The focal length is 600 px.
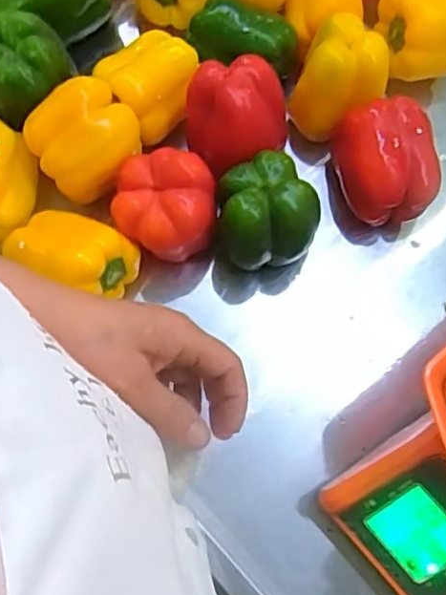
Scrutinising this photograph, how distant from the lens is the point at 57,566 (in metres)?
0.173

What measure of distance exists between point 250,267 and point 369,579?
0.263 metres

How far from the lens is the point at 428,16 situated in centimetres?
50.2

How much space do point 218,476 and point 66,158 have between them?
279 millimetres

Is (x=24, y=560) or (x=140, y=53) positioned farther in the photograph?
(x=140, y=53)

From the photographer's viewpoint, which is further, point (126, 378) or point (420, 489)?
point (420, 489)

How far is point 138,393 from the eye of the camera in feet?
1.052

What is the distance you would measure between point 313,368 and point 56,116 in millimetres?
382

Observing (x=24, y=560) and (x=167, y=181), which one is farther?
(x=167, y=181)

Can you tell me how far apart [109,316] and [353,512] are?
0.242 metres

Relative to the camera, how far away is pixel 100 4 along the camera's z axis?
545mm

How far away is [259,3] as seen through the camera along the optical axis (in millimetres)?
550

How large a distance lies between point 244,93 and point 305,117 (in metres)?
0.081

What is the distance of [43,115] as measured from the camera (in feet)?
1.575

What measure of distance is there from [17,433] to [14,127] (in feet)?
1.299

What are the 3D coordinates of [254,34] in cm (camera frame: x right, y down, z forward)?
(2.7, -22.1, 52.0)

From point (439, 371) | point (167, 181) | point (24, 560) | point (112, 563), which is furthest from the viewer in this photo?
point (167, 181)

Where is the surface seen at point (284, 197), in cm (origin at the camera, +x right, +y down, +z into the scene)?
(4.6, -7.4, 45.3)

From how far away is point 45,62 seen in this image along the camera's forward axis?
504 millimetres

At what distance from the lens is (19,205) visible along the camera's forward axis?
494 millimetres

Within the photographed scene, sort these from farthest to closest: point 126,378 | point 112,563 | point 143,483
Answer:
point 126,378 > point 143,483 > point 112,563

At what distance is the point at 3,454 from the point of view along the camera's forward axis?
0.181 metres

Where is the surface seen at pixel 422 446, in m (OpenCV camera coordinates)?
(0.133, 0.099, 0.394)
